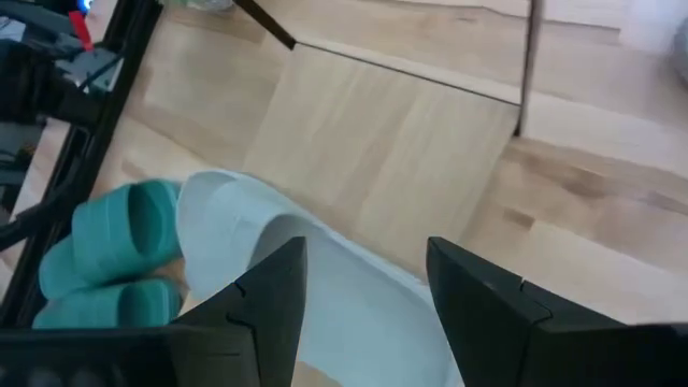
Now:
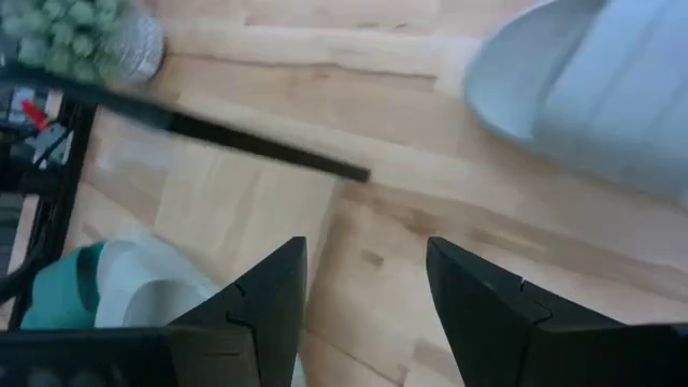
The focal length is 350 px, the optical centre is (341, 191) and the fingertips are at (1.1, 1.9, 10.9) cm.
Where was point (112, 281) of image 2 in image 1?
[217, 212]
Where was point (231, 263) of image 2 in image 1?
[356, 210]
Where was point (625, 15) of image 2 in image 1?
out of view
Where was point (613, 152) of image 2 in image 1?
out of view
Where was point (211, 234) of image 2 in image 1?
[327, 176]
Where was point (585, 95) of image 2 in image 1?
out of view
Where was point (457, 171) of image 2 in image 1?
[643, 132]
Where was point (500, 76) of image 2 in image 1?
out of view
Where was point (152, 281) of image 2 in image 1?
[281, 214]
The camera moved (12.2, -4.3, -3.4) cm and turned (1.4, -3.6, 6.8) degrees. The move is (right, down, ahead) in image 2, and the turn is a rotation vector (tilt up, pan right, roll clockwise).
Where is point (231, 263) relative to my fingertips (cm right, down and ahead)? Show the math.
Same point in image 1: (356, 210)
Lens distortion: small
Corrected for the turn = (356, 210) rotated by (-1.4, 3.6, -6.8) degrees = (381, 215)
Shift in x = 381 − 231 = 150 px
Pixels from centre = 381 − 341 = 40 px
Depth = (focal length × move right − pixels from centre × move ahead) ÷ shift = (350 × 12.2 − 40 × (-3.4)) ÷ 150 = (4270 − (-136)) ÷ 150 = 4406 ÷ 150 = 29.4 cm
Right of the camera = (x − centre x) × depth ÷ focal length = (231 − 341) × 29.4 ÷ 350 = -9.2 cm
Down from the camera = (y − centre y) × depth ÷ focal length = (263 − 191) × 29.4 ÷ 350 = 6.0 cm
Offset = (right, down, depth) − fingertips = (-9.2, 6.0, 29.4) − (1.1, 1.9, 10.9) = (-10.3, 4.1, 18.5) cm
Would closing now pinch that exact spot? no
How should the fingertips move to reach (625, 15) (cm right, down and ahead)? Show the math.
Same point in image 1: out of view, so can't triangulate
Estimated depth ≈ 15.9 cm
Right of the camera = (x − centre x) × depth ÷ focal length = (625 − 341) × 15.9 ÷ 350 = 12.9 cm
Down from the camera = (y − centre y) × depth ÷ focal length = (15 − 191) × 15.9 ÷ 350 = -8.0 cm
Offset = (right, down, depth) − fingertips = (12.9, -8.0, 15.9) − (1.1, 1.9, 10.9) = (11.8, -9.9, 5.0) cm
Would closing now pinch that exact spot? no
